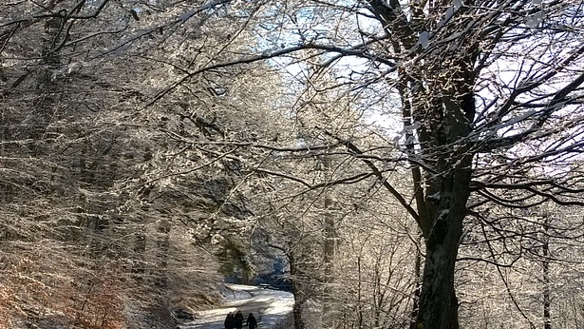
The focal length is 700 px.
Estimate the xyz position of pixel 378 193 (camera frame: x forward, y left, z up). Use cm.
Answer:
(1671, -196, -66)

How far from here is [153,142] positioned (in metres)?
16.1

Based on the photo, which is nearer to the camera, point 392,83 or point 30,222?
point 392,83

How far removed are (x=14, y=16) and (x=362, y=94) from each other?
4.53 metres

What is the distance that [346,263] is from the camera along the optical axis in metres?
22.4

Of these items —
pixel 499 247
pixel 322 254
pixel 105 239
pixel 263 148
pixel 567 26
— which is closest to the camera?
pixel 567 26

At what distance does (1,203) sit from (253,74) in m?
7.32

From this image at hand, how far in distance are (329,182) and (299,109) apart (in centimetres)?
122

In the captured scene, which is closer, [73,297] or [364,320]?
[73,297]

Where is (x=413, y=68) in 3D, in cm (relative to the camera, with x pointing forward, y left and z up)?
(644, -107, 86)

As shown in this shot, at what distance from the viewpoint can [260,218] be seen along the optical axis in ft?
39.1

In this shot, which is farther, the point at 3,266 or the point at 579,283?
the point at 579,283

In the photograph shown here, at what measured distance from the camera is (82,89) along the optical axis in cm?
1723

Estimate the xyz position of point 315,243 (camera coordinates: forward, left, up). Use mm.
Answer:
(24468, -751, -2700)

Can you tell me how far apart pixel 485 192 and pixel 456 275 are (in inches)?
342

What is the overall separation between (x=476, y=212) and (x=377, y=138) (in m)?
1.95

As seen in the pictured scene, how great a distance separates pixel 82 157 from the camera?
21.4 meters

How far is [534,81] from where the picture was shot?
242 inches

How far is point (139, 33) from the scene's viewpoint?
6.66 m

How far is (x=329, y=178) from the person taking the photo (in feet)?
38.7

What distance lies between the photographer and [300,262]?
25898 millimetres

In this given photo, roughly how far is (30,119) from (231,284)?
50.0m

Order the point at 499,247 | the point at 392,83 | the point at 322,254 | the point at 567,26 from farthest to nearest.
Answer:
the point at 322,254 > the point at 499,247 > the point at 392,83 > the point at 567,26
